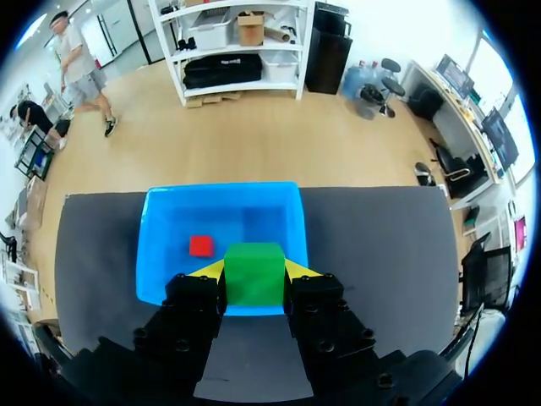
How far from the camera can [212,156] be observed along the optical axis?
1251mm

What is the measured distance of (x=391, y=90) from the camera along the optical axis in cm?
119.5

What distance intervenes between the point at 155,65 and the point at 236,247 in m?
3.522

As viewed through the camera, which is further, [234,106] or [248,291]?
[234,106]

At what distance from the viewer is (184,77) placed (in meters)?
1.253

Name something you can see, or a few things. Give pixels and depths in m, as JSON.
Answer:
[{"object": "green cube", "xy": [254, 272], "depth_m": 0.093}, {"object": "blue box", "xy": [170, 207], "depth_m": 0.275}, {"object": "red cube", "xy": [201, 245], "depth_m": 0.244}]

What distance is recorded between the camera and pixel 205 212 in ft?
0.956

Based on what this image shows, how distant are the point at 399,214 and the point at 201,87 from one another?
1701 millimetres

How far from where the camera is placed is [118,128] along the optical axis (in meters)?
1.453

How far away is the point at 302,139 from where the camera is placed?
129.9cm

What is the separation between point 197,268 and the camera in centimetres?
25.8

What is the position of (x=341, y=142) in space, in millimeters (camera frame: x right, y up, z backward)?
(647, 440, -1297)

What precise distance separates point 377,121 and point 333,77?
0.628 metres

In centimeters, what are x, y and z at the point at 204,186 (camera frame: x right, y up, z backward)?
(-7.7, 1.4, -23.7)

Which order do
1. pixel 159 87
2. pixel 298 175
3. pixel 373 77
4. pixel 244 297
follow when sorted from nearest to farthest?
pixel 244 297, pixel 298 175, pixel 373 77, pixel 159 87

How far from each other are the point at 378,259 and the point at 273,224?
0.676 feet

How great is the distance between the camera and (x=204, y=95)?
1.473m

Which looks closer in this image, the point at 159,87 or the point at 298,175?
the point at 298,175
